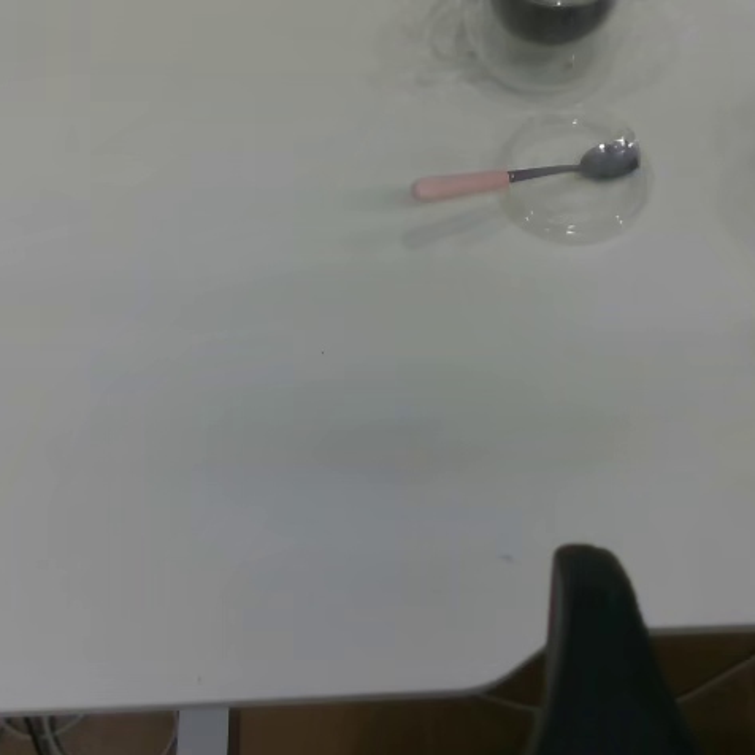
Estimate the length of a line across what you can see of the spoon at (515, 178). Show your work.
True size ≈ 13.2 cm
Opposite edges: (418, 198), (640, 154)
Size in the image = √((640 − 418)² + (198 − 154)²) = 226 px
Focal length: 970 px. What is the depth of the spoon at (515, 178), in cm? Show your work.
Depth = focal length × true size ÷ size in the image = 970 × 13.2 ÷ 226 = 56.7 cm
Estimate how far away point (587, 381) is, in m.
0.512
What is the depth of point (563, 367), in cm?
51.6
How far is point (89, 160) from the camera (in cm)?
57.8
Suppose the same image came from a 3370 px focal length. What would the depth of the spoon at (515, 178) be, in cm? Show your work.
Depth = focal length × true size ÷ size in the image = 3370 × 13.2 ÷ 226 = 196.8 cm
